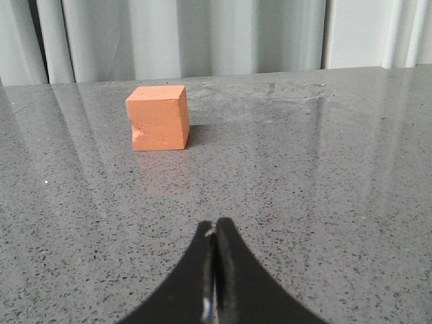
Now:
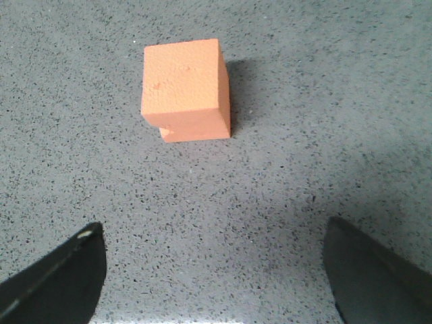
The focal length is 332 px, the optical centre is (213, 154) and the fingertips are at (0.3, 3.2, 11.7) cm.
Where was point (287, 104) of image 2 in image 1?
[228, 138]
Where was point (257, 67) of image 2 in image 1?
[210, 127]
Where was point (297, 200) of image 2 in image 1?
[229, 172]
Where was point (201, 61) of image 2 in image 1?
[172, 89]
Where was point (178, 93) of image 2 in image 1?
[153, 95]
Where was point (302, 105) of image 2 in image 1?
[238, 138]
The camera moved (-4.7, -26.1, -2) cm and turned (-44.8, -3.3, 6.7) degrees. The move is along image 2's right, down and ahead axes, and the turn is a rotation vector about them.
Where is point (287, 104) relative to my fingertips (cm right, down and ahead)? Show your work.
In image 1: (228, 138)
Lens distortion: small
Without the rotation = (228, 138) rotated by (44.8, 3.3, -6.7) degrees = (236, -214)
Shift in y = -214 - 104 = -318 px
Pixels from centre = -214 - 154 = -368 px
Depth = (focal length * move down - pixels from centre * move ahead) / shift = (332 * (-26.1) - (-368) * (-2)) / (-318) = (-8665.2 - 736) / (-318) = -9401.2 / (-318) = 29.6 cm
Right of the camera = (x - centre x) * depth / focal length = (287 - 213) * 29.6 / 332 = 6.6 cm
Down from the camera = (y - centre y) * depth / focal length = (104 - 154) * 29.6 / 332 = -4.5 cm
Offset = (right, down, depth) - fingertips = (6.6, -4.5, 29.6) - (0.3, 3.2, 11.7) = (6.3, -7.7, 17.9) cm
Between the fingers? no
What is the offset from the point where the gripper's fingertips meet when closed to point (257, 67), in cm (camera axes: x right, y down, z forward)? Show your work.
In image 1: (210, 127)
Lens distortion: small
Without the rotation = (210, 127) rotated by (44.8, 3.3, -6.7) degrees = (207, -234)
Shift in y = -234 - 67 = -301 px
Pixels from centre = -234 - 154 = -388 px
Depth = (focal length * move down - pixels from centre * move ahead) / shift = (332 * (-26.1) - (-388) * (-2)) / (-301) = (-8665.2 - 776) / (-301) = -9441.2 / (-301) = 31.4 cm
Right of the camera = (x - centre x) * depth / focal length = (257 - 213) * 31.4 / 332 = 4.2 cm
Down from the camera = (y - centre y) * depth / focal length = (67 - 154) * 31.4 / 332 = -8.2 cm
Offset = (right, down, depth) - fingertips = (4.2, -8.2, 31.4) - (0.3, 3.2, 11.7) = (3.9, -11.4, 19.7) cm
Between the fingers? no
